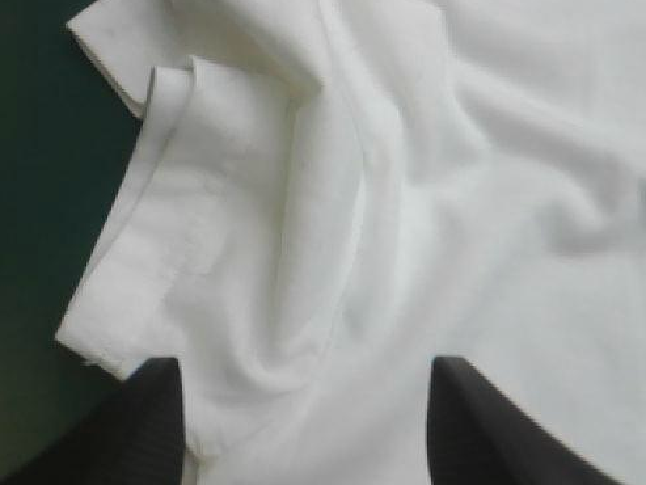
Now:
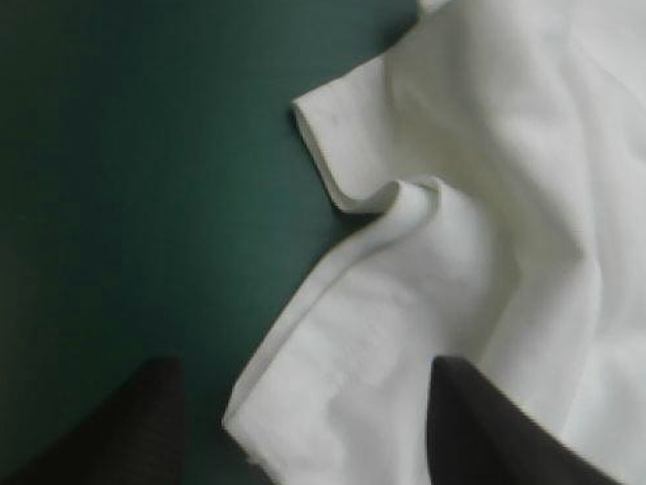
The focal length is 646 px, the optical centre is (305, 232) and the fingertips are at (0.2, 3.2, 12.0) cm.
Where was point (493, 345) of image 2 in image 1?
[288, 201]
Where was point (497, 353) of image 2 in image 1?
[291, 207]
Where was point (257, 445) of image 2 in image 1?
[90, 347]
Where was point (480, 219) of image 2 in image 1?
[257, 90]
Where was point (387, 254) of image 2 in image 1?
[176, 144]
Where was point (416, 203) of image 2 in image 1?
[176, 84]
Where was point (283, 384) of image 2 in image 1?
[110, 290]
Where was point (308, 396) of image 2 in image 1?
[139, 296]
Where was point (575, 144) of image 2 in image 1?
out of view
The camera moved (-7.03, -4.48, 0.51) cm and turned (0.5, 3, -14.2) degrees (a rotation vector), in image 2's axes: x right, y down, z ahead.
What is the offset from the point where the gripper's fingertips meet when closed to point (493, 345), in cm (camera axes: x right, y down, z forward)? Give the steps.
In image 1: (288, 201)
Lens distortion: small
Without the rotation = (288, 201) rotated by (-0.5, -3, 14.2) degrees = (262, 199)
Parallax in x = 262 - 493 = -231 px
Pixels from centre = 262 - 305 = -43 px
Depth = (focal length * move right - pixels from centre * move ahead) / parallax = (646 * (-7.03) - (-43) * 0.51) / (-231) = (-4541.38 - (-21.93)) / (-231) = -4519.45 / (-231) = 19.6 cm
Right of the camera = (x - centre x) * depth / focal length = (493 - 305) * 19.6 / 646 = 5.7 cm
Down from the camera = (y - centre y) * depth / focal length = (345 - 232) * 19.6 / 646 = 3.4 cm
Offset = (right, down, depth) - fingertips = (5.7, 3.4, 19.6) - (0.2, 3.2, 12.0) = (5.5, 0.2, 7.6) cm
Would the fingertips close on that exact spot? no
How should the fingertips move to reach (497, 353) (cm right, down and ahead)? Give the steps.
In image 1: (291, 207)
Lens distortion: small
Without the rotation = (291, 207) rotated by (-0.5, -3, 14.2) degrees = (263, 206)
Parallax in x = 263 - 497 = -234 px
Pixels from centre = 263 - 305 = -42 px
Depth = (focal length * move right - pixels from centre * move ahead) / parallax = (646 * (-7.03) - (-42) * 0.51) / (-234) = (-4541.38 - (-21.42)) / (-234) = -4519.96 / (-234) = 19.3 cm
Right of the camera = (x - centre x) * depth / focal length = (497 - 305) * 19.3 / 646 = 5.7 cm
Down from the camera = (y - centre y) * depth / focal length = (353 - 232) * 19.3 / 646 = 3.6 cm
Offset = (right, down, depth) - fingertips = (5.7, 3.6, 19.3) - (0.2, 3.2, 12.0) = (5.5, 0.4, 7.3) cm
Would the fingertips close on that exact spot? no
